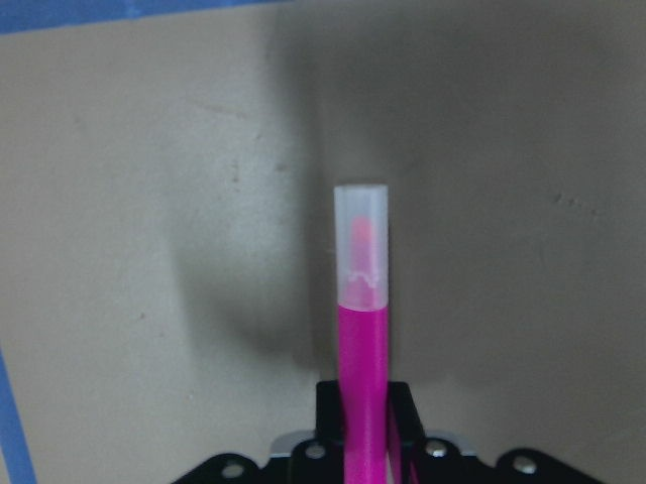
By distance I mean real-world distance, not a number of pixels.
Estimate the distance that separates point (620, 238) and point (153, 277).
Around 15.5 centimetres.

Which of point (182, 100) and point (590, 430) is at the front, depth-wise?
Point (182, 100).

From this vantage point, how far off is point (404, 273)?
Around 15.6 centimetres.

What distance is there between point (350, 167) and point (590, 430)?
Around 12.9 centimetres.

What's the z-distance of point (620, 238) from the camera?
Around 15.4 centimetres.

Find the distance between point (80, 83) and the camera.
Around 14.3 centimetres.

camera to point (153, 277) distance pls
Around 15.6 centimetres.

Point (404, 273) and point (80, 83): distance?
Around 11.8 centimetres.

